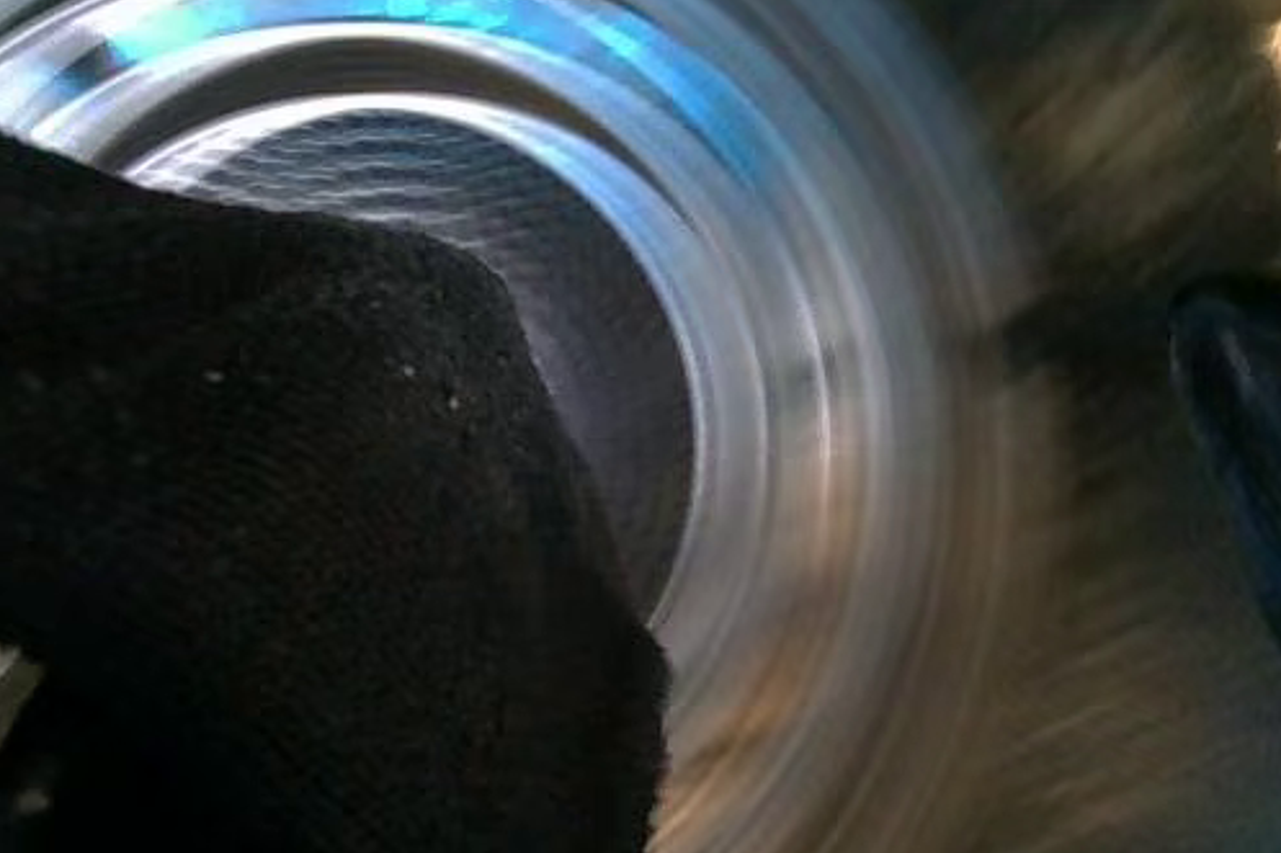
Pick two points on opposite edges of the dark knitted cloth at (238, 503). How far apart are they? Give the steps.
Physical size ~ 3.6 cm
Opposite edges: (167, 775), (313, 219)
Apparent size = sqrt((313 - 167)**2 + (775 - 219)**2) = 575 px
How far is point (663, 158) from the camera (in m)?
0.51
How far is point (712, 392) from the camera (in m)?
0.50
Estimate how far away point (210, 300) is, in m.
0.06
